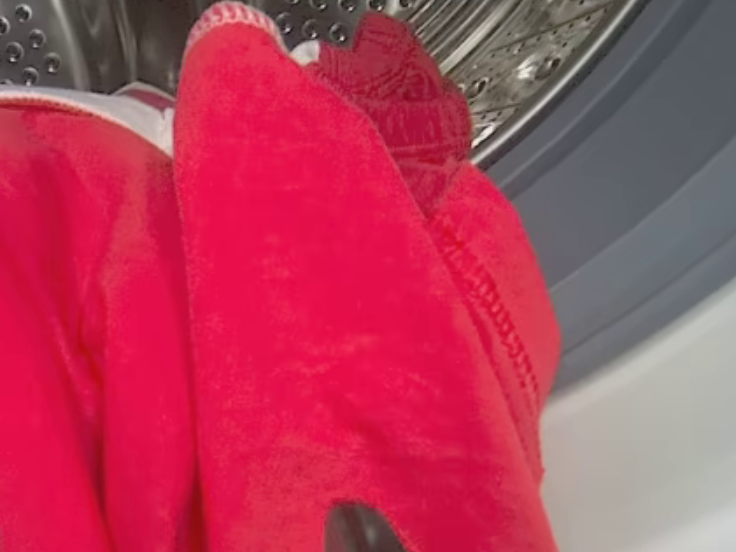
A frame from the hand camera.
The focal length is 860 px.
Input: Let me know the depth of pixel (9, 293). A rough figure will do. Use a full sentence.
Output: Pixel (9, 293) appears at a camera distance of 6 inches.
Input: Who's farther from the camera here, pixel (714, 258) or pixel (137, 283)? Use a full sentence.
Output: Depth comparison of pixel (714, 258) and pixel (137, 283): the farther is pixel (714, 258).
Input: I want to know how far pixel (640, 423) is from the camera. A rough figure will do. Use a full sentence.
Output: The depth of pixel (640, 423) is 8 inches.
